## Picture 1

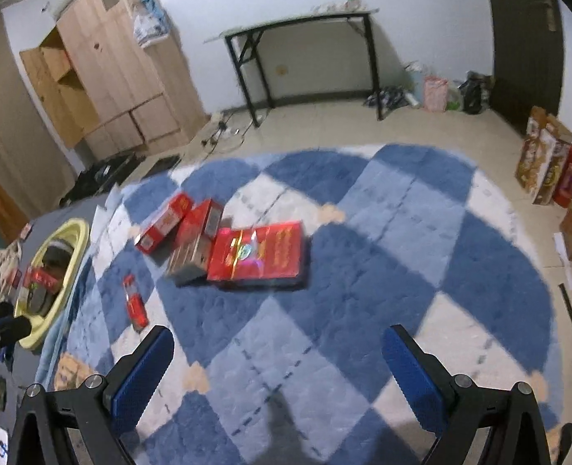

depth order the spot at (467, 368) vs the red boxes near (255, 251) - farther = The red boxes near (255, 251).
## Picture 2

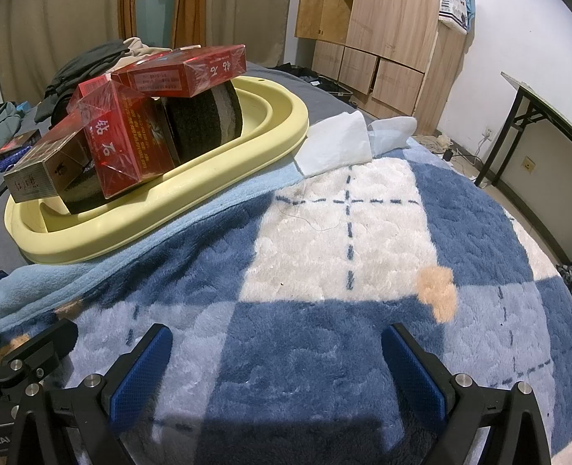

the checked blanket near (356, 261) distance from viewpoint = 0.143 m.
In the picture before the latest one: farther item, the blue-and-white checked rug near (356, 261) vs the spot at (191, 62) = The spot at (191, 62).
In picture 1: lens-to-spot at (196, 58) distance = 1.775 m.
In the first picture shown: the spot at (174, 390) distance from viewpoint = 0.207 m.
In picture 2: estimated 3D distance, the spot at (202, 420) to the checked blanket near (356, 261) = 0.114 m.
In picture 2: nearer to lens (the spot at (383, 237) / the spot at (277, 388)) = The spot at (277, 388).
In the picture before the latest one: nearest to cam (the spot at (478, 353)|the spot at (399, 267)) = The spot at (478, 353).
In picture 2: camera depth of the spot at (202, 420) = 0.084 m.
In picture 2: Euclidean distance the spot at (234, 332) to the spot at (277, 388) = 0.033 m.
